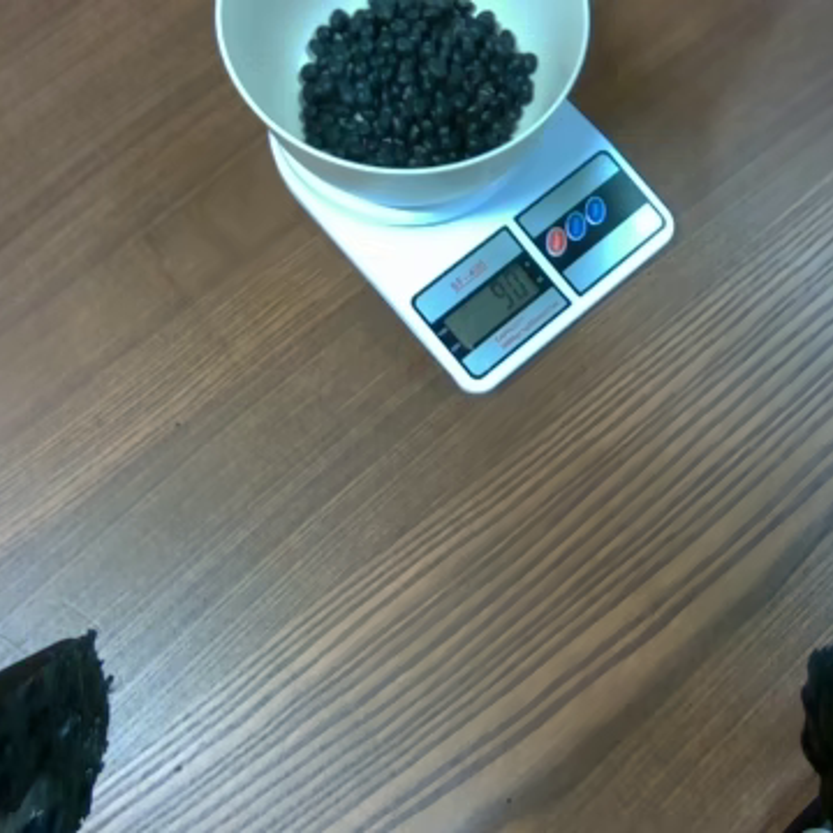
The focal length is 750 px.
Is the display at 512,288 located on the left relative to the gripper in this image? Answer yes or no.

No.

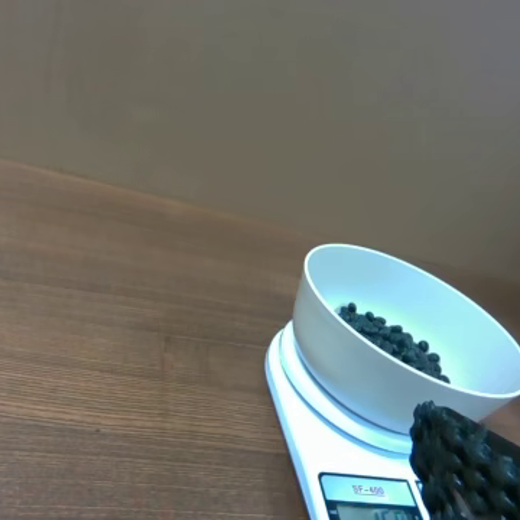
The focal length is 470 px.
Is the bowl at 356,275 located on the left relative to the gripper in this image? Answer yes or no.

No.

